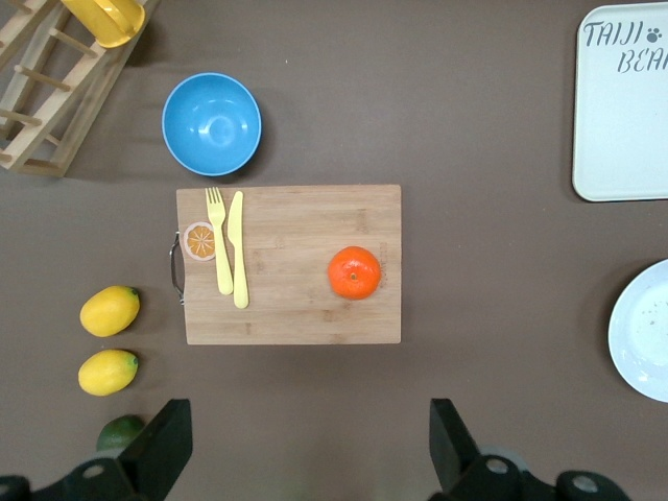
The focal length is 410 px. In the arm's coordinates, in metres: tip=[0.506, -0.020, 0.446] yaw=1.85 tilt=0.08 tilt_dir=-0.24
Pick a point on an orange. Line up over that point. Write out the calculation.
Orange: pixel (353, 270)
Going straight down, the gripper lands at: (341, 254)
Offset right in the picture ≈ 0.015 m
Offset up in the picture ≈ -0.021 m
Picture right, in the arm's axes = (cos(yaw), sin(yaw)) = (cos(1.85), sin(1.85)) = (-0.276, 0.961)
Picture up, in the arm's axes = (-sin(yaw), cos(yaw)) = (-0.961, -0.276)
Move = offset right · picture right + offset up · picture up = 0.015 · (-0.276, 0.961) + (-0.021) · (-0.961, -0.276) = (0.016, 0.020) m
Goal = tip + move = (0.506, -0.020) + (0.016, 0.020) = (0.522, 0.000) m
Length of the move = √(0.016² + 0.020²) = 0.026 m
Lined up to begin with (within 0.02 m)? 0.026 ≥ 0.02, so no
